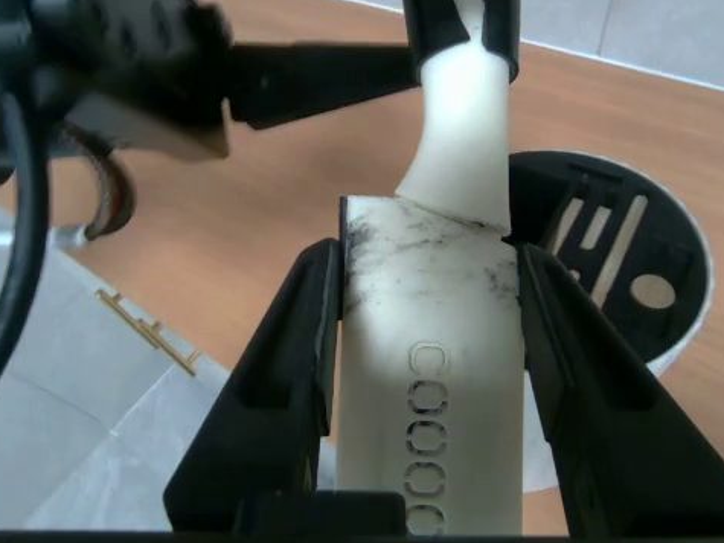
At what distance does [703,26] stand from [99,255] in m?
0.77

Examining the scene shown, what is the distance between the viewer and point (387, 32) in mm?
798

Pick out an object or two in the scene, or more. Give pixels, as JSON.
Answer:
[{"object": "spatula", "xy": [430, 348]}]

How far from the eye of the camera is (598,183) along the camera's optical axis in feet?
0.92

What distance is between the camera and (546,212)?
28.3 centimetres

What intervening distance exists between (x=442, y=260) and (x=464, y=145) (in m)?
0.03

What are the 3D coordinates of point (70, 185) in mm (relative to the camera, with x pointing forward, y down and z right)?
(719, -121, -408)

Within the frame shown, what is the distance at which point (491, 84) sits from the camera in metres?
0.13

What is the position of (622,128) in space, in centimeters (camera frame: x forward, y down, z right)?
(60.0, -17.8, 32.6)

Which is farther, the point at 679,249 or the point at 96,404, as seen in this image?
the point at 96,404

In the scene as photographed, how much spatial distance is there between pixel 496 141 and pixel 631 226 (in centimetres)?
17.5

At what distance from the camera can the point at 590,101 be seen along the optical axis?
638 mm

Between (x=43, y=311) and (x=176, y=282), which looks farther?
(x=43, y=311)

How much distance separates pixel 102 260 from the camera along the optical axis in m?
0.63

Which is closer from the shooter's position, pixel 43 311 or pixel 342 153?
pixel 342 153

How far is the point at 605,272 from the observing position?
0.26 m

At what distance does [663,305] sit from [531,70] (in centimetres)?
55.3

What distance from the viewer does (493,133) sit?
0.430ft
